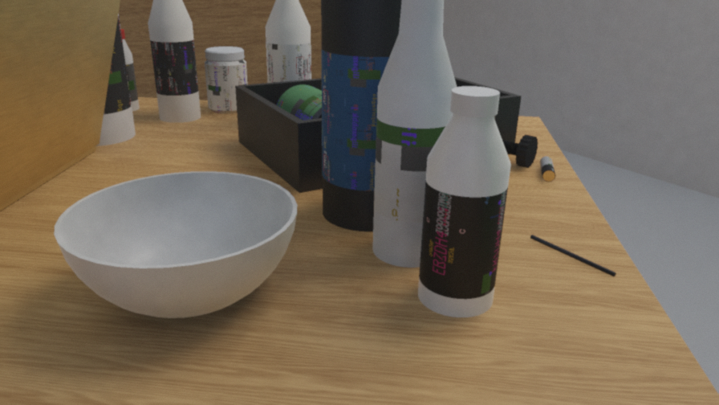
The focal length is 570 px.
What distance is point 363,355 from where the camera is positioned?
354 mm

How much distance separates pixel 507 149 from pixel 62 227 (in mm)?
495

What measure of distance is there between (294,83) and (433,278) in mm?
443

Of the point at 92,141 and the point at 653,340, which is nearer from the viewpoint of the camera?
the point at 653,340

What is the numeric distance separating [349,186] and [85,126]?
0.354 m

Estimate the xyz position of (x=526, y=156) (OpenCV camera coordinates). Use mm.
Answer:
(196, -54, 666)

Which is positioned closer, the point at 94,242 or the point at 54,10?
the point at 94,242

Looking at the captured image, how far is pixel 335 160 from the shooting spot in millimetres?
500

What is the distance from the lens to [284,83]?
2.456 feet

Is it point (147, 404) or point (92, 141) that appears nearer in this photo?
point (147, 404)

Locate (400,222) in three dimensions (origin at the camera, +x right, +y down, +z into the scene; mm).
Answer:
(32, 15, 442)

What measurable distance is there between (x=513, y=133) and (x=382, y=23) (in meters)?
0.331

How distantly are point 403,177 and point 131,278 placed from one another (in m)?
0.203

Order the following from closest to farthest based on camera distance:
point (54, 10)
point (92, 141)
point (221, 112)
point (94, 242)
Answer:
point (94, 242), point (54, 10), point (92, 141), point (221, 112)

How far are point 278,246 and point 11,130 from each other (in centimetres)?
31.3

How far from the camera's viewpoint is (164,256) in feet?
1.472

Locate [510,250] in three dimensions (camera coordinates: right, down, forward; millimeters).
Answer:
(130, 41, 487)

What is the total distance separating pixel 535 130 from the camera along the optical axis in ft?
2.740

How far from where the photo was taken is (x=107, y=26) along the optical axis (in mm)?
633

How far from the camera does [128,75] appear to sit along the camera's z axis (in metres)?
0.872

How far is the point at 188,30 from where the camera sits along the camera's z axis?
80.4 centimetres

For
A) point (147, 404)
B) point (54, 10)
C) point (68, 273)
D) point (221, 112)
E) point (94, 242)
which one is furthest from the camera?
point (221, 112)

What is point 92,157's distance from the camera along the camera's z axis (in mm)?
688
